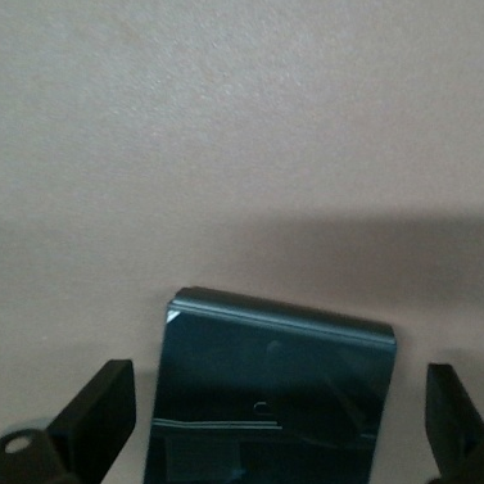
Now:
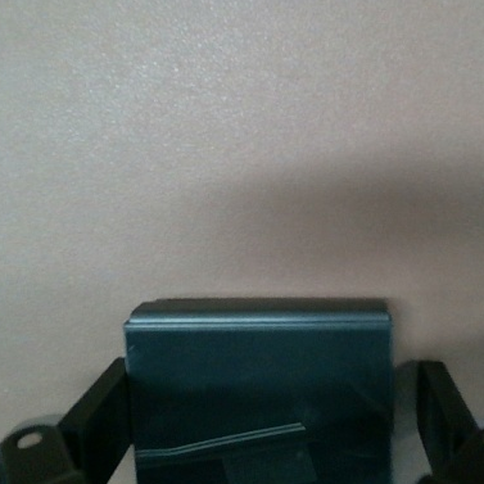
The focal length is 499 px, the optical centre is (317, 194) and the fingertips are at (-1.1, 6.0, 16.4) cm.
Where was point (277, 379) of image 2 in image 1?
[290, 376]
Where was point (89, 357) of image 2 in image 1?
[125, 324]
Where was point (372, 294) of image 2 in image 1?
[381, 319]
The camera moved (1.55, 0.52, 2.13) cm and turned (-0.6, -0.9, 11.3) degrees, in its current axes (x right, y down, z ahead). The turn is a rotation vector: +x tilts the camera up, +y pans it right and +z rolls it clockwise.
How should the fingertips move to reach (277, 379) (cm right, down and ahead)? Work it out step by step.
In image 1: (290, 376)
Lens distortion: small
With the camera's turn undone = (290, 376) rotated by (0.6, 0.9, -11.3) degrees = (333, 371)
Parallax in x = 333 - 277 = 56 px
Pixels from centre = 333 - 317 = 16 px
Depth = (focal length * move right - pixels from centre * move ahead) / parallax = (499 * 1.55 - 16 * 2.13) / 56 = (773.45 - 34.08) / 56 = 739.37 / 56 = 13.2 cm
Right of the camera = (x - centre x) * depth / focal length = (277 - 317) * 13.2 / 499 = -1.1 cm
Down from the camera = (y - centre y) * depth / focal length = (379 - 194) * 13.2 / 499 = 4.9 cm
From the fingertips = (right, down, depth) - fingertips = (-1.1, 4.9, 13.2) - (-1.1, 6.0, 16.4) = (0.0, -1.1, -3.2) cm
Between the fingers? maybe
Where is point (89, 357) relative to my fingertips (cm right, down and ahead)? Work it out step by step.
In image 1: (125, 324)
Lens distortion: small
With the camera's turn undone = (125, 324) rotated by (0.6, 0.9, -11.3) degrees = (163, 352)
Parallax in x = 163 - 89 = 74 px
Pixels from centre = 163 - 317 = -154 px
Depth = (focal length * move right - pixels from centre * move ahead) / parallax = (499 * 1.55 - (-154) * 2.13) / 74 = (773.45 - (-328.02)) / 74 = 1101.47 / 74 = 14.9 cm
Right of the camera = (x - centre x) * depth / focal length = (89 - 317) * 14.9 / 499 = -6.8 cm
Down from the camera = (y - centre y) * depth / focal length = (357 - 194) * 14.9 / 499 = 4.9 cm
From the fingertips = (right, down, depth) - fingertips = (-6.8, 4.9, 14.9) - (-1.1, 6.0, 16.4) = (-5.7, -1.1, -1.5) cm
Between the fingers? no
